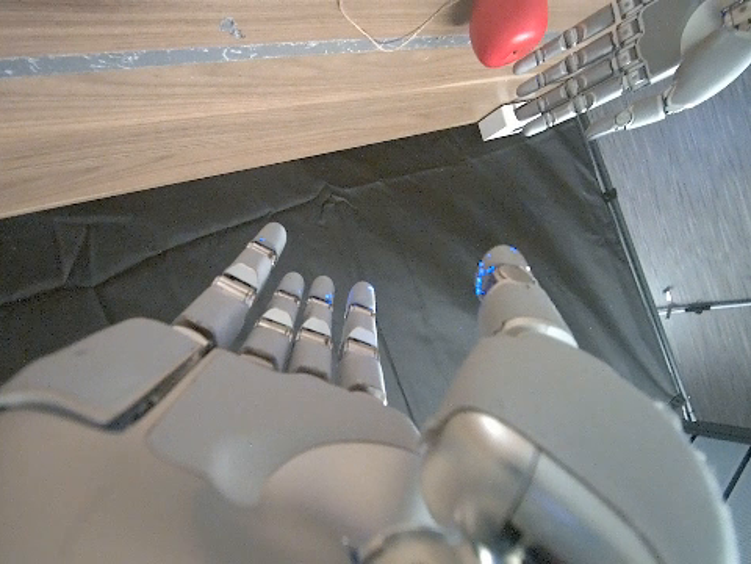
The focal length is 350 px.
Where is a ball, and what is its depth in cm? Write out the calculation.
Position in the image: (507, 25)
Opposite edges: (470, 34), (543, 34)
Size in pixels = 543 − 470 = 73 px
Physical size ≈ 7.1 cm
Distance = focal length × physical size ÷ size in pixels = 350 × 7.1 ÷ 73 = 34.0 cm
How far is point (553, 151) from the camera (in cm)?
89.1
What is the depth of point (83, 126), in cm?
33.8
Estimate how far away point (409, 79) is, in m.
0.50
